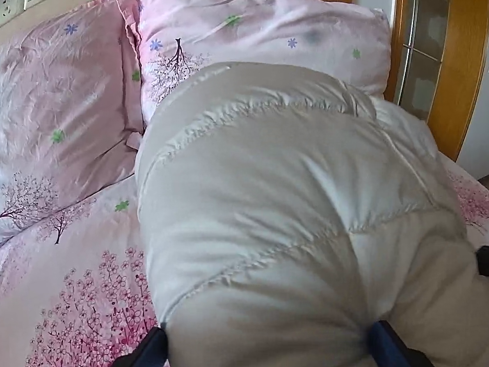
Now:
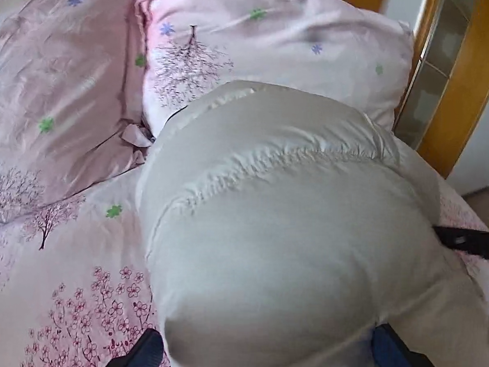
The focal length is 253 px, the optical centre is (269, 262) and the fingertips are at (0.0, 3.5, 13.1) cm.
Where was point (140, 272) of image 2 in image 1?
[142, 250]
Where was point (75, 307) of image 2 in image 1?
[83, 285]
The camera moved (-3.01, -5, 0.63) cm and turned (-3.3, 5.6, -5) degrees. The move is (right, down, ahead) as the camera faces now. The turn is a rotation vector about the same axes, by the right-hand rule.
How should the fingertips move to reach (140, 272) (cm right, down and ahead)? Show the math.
Same point in image 1: (142, 250)
Lens distortion: significant, but it mostly cancels in the depth
Without the rotation = (142, 250) rotated by (3.3, -5.6, 5) degrees = (111, 221)
Shift in y = 221 − 272 = -51 px
Pixels from centre = 221 − 262 = -41 px
Depth = (focal length × move down − pixels from centre × move ahead) / shift = (253 × (-5) − (-41) × 0.63) / (-51) = (-1265 − (-25.83)) / (-51) = -1239.17 / (-51) = 24.3 cm
Right of the camera ≈ -13.7 cm
Down from the camera ≈ 1.1 cm
From the fingertips = (right, down, depth) − fingertips = (-13.7, 1.1, 24.3) − (0.0, 3.5, 13.1) = (-13.7, -2.4, 11.2) cm
Between the fingers? no
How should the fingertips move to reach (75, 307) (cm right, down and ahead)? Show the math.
Same point in image 1: (83, 285)
Lens distortion: too large to triangulate
Depth by eye ≈ 19.5 cm
Right of the camera ≈ -19.4 cm
Down from the camera ≈ 4.5 cm
From the fingertips = (right, down, depth) − fingertips = (-19.4, 4.5, 19.5) − (0.0, 3.5, 13.1) = (-19.4, 1.0, 6.4) cm
Between the fingers? no
